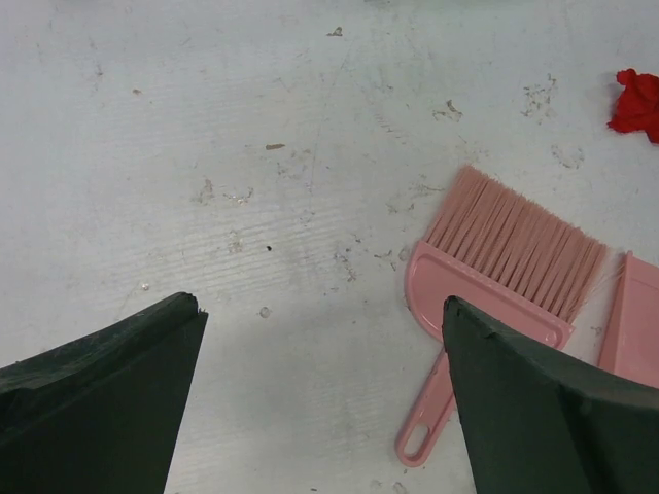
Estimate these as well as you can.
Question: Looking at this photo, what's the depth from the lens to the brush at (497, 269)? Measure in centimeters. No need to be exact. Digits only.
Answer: 30

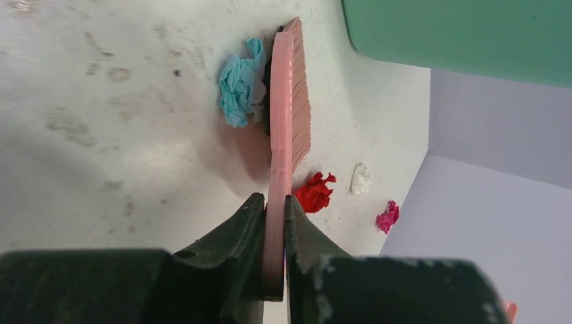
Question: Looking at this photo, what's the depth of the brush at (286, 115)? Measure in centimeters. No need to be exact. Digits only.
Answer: 15

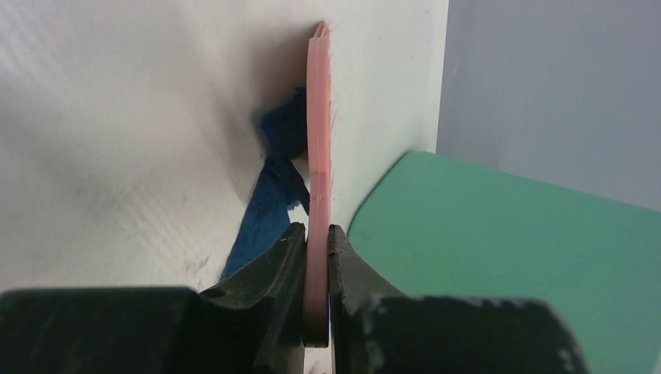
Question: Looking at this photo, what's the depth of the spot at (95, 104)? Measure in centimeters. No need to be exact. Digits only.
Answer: 14

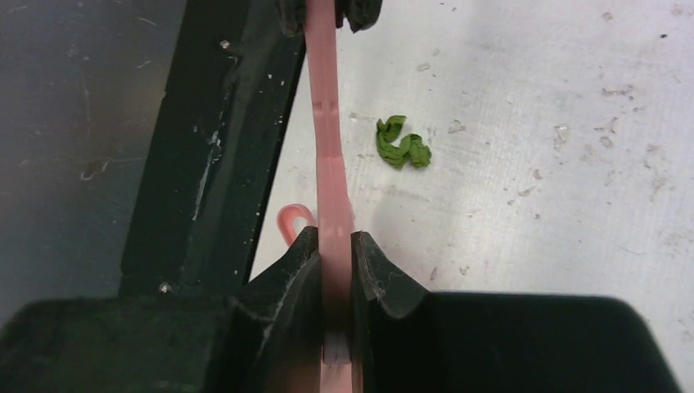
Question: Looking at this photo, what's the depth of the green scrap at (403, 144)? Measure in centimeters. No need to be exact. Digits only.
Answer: 28

